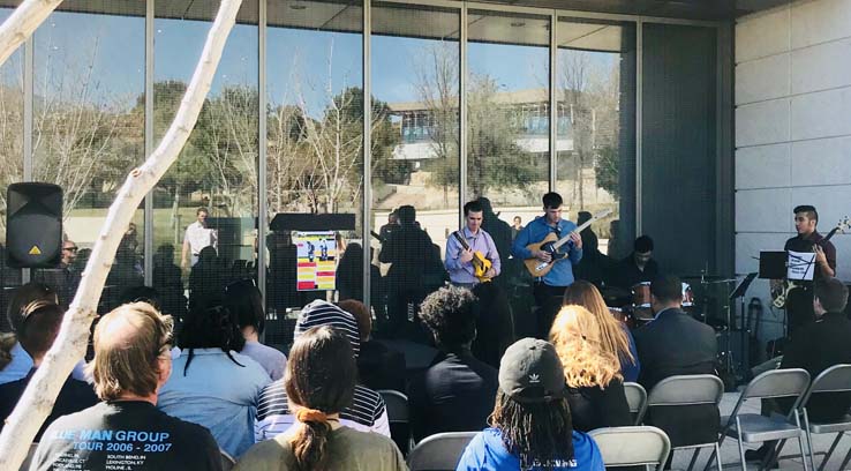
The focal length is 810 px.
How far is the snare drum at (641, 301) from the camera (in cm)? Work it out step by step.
Edges: (641, 282), (643, 320)
Actual size ≈ 35.3 cm
Size in pixels = √((643 - 641)² + (320 - 282)²) = 38 px
Distance = focal length × actual size / size in pixels = 810 × 35.3 / 38 = 752.4 cm
